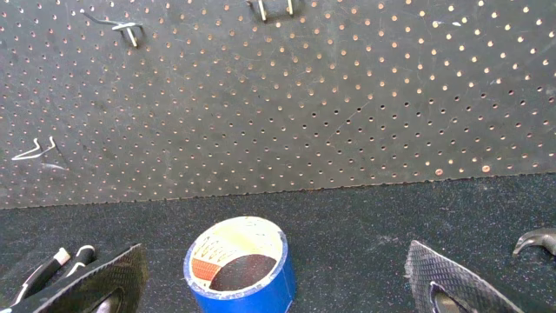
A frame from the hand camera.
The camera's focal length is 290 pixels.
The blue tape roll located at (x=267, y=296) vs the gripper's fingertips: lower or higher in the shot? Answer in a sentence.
The blue tape roll located at (x=267, y=296) is lower in the shot.
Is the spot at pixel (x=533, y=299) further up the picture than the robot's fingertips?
No.
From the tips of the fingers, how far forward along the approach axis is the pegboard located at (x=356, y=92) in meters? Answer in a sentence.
The fingertips would draw level with the pegboard after a forward move of 0.239 m.
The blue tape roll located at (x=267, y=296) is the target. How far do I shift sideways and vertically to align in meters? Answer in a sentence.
To face the blue tape roll head-on, the hand should translate 0.008 m left and 0.119 m down.
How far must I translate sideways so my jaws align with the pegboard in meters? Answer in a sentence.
Lining my fingers up with the pegboard takes a sideways move of 0.084 m right.
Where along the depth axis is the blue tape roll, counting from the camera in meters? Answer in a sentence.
The blue tape roll sits 0.214 m from the camera.
